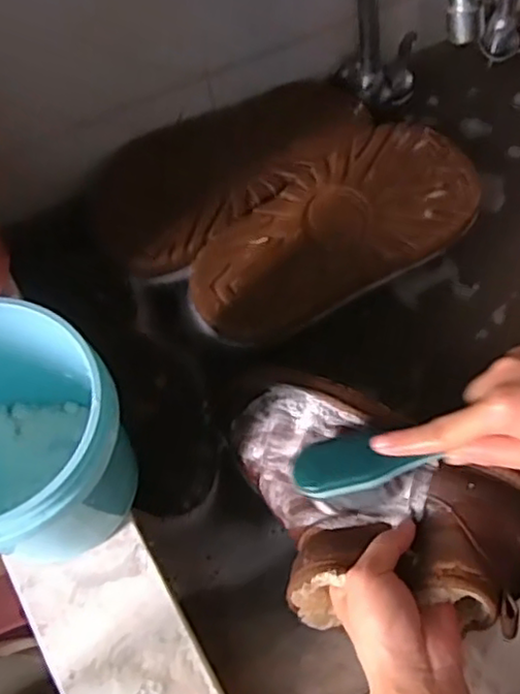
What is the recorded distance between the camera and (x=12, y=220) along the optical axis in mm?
605

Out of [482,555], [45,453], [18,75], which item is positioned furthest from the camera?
[18,75]

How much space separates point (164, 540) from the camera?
49.1 cm

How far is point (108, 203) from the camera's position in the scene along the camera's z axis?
633mm

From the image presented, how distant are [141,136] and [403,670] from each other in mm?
511

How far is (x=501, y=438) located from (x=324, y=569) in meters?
0.128

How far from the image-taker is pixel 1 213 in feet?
1.976

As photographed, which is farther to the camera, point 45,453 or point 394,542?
point 45,453

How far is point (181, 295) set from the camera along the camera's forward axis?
59.1 centimetres

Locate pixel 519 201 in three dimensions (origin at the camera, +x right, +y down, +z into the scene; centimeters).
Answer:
(24.3, -13.0, 62.9)

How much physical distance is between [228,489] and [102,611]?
0.141m

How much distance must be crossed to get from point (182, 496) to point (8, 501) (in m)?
0.121

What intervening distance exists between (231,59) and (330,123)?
10.1 cm

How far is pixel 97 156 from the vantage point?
632mm

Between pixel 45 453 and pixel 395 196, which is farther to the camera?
pixel 395 196

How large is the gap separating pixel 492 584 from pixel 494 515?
46 millimetres

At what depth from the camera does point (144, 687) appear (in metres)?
0.381

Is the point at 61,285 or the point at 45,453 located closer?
the point at 45,453

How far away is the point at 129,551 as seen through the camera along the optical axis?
0.423 metres

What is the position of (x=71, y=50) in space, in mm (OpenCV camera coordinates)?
(-135, -216, 580)

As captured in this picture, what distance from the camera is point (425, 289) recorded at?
1.894 feet

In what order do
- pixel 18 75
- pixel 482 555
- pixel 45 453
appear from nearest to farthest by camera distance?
pixel 482 555 → pixel 45 453 → pixel 18 75

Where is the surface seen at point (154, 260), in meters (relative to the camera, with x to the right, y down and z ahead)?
(-0.081, -0.063, 0.588)
